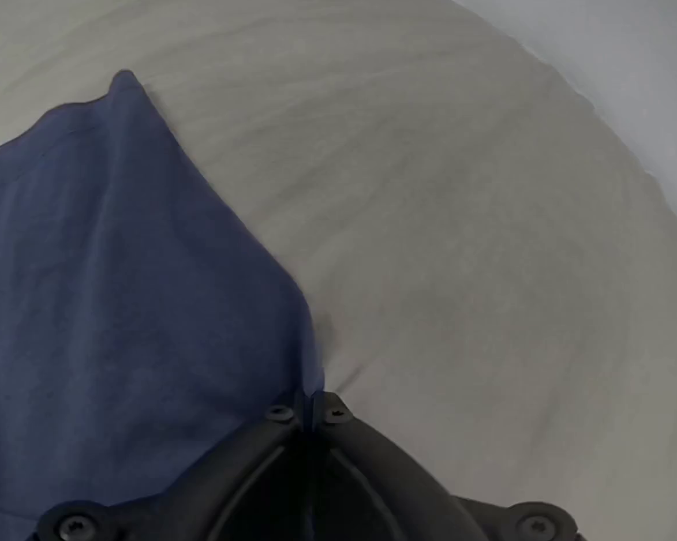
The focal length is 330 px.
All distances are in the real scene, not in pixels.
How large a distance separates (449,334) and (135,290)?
0.126 m

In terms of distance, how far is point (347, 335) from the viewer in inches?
4.83

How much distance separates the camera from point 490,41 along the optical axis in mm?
370

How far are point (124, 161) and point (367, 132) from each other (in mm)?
130

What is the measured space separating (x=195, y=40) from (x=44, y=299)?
0.671 ft

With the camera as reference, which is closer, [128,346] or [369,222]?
[128,346]

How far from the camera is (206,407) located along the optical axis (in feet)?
0.326

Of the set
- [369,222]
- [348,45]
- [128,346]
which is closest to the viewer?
[128,346]

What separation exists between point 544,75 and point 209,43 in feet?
1.544

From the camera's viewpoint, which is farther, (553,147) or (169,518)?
(553,147)

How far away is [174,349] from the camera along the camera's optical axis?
103mm

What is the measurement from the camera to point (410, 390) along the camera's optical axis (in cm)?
12.0

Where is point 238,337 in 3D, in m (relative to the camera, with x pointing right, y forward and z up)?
(-0.035, 0.111, -0.024)

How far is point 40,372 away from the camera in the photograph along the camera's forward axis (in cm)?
8.2

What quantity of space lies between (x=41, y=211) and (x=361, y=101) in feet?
0.622

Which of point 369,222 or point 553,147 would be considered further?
point 553,147

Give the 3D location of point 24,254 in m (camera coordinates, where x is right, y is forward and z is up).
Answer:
(-0.130, 0.094, 0.005)

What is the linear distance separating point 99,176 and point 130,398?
0.097 meters

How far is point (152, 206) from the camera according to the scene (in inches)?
4.67

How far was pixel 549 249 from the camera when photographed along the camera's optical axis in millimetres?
178

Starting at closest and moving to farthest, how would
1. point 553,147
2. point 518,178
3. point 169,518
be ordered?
1. point 169,518
2. point 518,178
3. point 553,147

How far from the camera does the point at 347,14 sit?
10.34 inches

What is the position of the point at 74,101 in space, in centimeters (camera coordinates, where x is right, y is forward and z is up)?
(-15.5, 13.4, 10.0)
